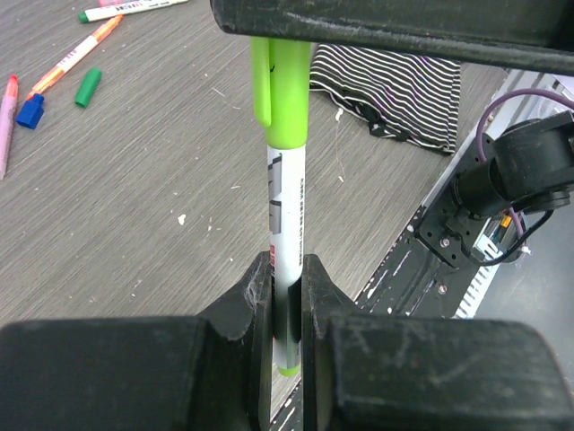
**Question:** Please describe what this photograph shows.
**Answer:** A black robotic gripper holds a white marker with green ends upright above a wood-grain table, on which other markers, loose caps and a striped cloth are lying, with robotic equipment visible to the right.

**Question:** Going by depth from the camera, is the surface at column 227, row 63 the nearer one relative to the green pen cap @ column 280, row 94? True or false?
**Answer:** False.

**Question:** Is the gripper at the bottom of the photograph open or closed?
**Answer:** Closed around an object

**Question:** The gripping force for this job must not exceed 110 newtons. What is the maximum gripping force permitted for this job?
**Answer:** 110 newtons

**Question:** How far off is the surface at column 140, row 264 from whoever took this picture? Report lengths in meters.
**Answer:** ~0.325 meters.

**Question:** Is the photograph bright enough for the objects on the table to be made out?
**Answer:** Yes, it is well lit

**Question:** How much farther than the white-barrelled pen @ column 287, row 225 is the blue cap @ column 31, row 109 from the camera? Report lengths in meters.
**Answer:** ~0.219 meters.

